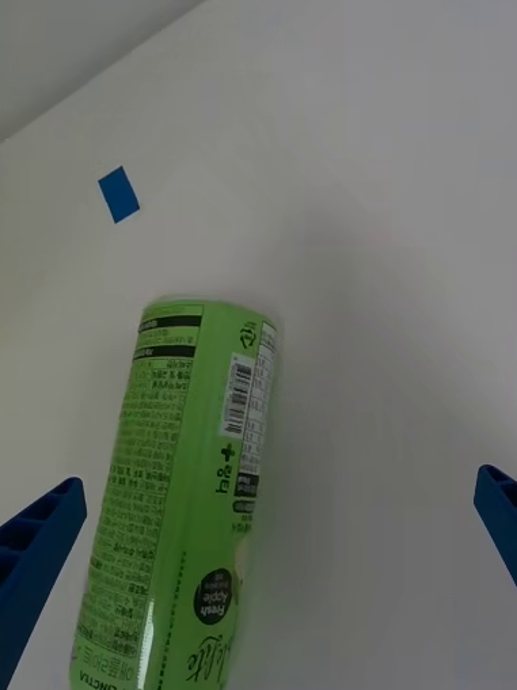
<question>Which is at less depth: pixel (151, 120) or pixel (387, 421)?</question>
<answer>Pixel (387, 421) is nearer the lens.</answer>
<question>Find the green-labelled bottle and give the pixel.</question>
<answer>(182, 516)</answer>
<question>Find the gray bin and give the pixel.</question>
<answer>The camera can't see the gray bin from here.</answer>
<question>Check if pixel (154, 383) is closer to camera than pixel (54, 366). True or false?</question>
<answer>True</answer>
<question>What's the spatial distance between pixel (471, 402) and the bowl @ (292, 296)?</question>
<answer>I can't find the bowl in this picture.</answer>
